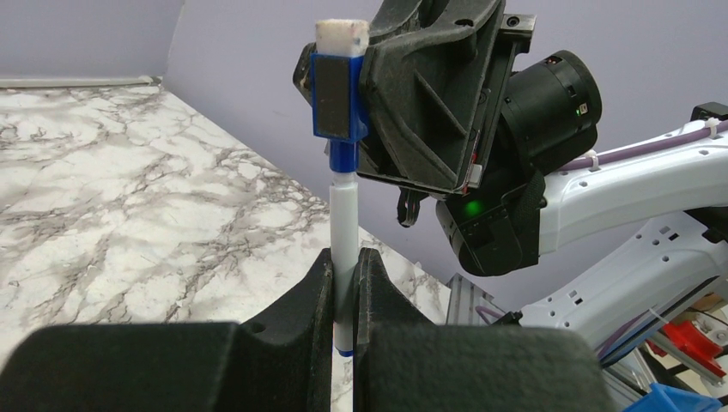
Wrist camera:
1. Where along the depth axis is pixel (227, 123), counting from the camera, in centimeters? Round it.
Somewhere near 78 centimeters.
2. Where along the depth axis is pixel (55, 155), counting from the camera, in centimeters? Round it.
Somewhere near 45 centimeters.
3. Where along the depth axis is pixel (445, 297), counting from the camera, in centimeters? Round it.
Somewhere near 68 centimeters.
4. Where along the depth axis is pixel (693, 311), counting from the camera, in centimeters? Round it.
Somewhere near 113 centimeters.
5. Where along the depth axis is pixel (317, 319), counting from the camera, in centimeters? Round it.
Somewhere near 8 centimeters.
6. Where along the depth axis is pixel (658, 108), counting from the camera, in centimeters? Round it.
Somewhere near 56 centimeters.
